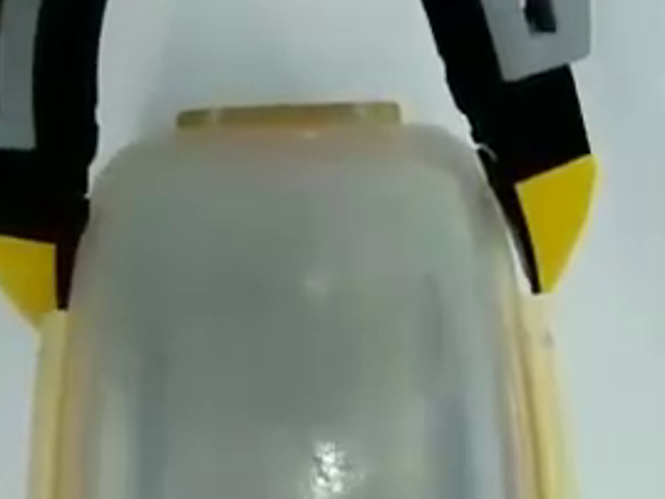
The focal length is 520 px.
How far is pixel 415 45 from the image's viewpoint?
0.27m

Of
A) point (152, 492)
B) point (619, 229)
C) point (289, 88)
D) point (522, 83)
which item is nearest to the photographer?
point (522, 83)

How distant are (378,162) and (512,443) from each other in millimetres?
90

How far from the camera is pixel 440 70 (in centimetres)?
26.4

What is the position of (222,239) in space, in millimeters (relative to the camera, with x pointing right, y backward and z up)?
(-31, -149, 3)

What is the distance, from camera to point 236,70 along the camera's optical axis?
0.26 metres

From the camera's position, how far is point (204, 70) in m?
0.26

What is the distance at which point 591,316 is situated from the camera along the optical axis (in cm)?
19.6

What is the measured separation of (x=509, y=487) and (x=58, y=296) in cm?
12.4

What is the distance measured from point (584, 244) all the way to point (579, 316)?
36 mm

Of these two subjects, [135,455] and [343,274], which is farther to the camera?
[343,274]

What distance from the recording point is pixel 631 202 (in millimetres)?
229

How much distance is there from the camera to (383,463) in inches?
4.95

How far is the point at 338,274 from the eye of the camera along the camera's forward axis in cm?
14.9

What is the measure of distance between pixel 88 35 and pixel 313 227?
0.09 metres

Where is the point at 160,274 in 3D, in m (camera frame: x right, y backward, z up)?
(-0.048, -0.142, -0.006)

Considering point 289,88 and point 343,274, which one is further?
point 289,88

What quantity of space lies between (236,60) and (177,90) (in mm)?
35

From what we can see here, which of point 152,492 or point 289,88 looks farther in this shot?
point 289,88

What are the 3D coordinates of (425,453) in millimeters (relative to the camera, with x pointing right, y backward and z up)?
(25, -127, -52)

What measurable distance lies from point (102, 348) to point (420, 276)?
90 millimetres

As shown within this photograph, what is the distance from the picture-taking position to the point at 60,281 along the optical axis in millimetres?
113

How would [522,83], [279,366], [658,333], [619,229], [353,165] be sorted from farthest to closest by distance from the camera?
1. [619,229]
2. [658,333]
3. [353,165]
4. [279,366]
5. [522,83]
